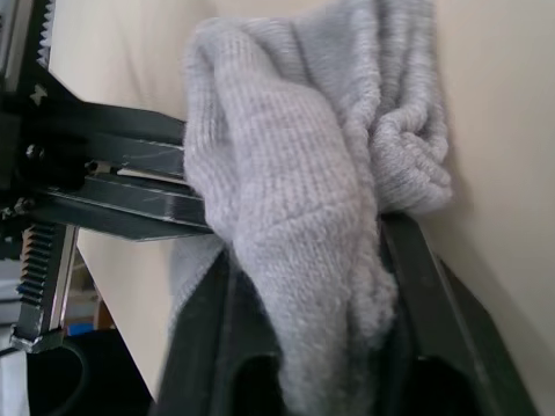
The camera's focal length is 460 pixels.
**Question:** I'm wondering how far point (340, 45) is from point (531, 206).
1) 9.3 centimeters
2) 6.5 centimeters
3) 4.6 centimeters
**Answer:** 3) 4.6 centimeters

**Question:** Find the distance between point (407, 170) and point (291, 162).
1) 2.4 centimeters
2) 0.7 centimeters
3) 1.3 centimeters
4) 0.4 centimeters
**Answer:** 1) 2.4 centimeters

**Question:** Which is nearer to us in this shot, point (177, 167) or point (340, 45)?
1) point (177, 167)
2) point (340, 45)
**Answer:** 2) point (340, 45)

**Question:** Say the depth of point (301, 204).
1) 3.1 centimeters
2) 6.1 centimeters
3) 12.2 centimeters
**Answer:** 2) 6.1 centimeters

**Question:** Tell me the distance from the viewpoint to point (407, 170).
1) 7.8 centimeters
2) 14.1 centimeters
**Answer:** 1) 7.8 centimeters

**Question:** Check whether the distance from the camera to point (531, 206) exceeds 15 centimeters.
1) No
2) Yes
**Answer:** 1) No

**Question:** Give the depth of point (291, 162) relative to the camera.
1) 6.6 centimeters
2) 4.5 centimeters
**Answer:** 1) 6.6 centimeters

